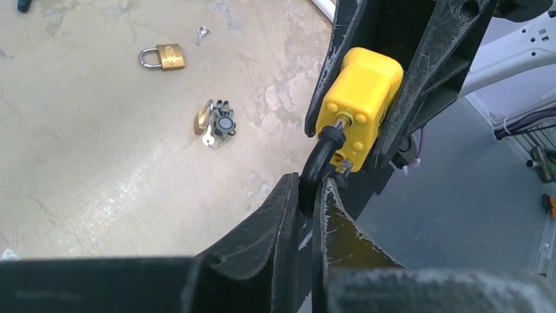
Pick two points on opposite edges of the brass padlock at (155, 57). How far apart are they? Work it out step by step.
Physical span ≈ 5.8 cm
Edges: (139, 59), (182, 55)
Span in pixels = √((182 − 139)² + (59 − 55)²) = 43 px
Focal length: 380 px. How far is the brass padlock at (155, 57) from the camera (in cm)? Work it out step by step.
Depth = focal length × physical span ÷ span in pixels = 380 × 5.8 ÷ 43 = 51.3 cm
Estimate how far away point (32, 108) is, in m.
0.441
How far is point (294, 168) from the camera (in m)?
0.595
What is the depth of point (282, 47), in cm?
66.6
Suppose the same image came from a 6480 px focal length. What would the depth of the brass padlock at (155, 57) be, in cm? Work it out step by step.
Depth = focal length × physical span ÷ span in pixels = 6480 × 5.8 ÷ 43 = 874.0 cm
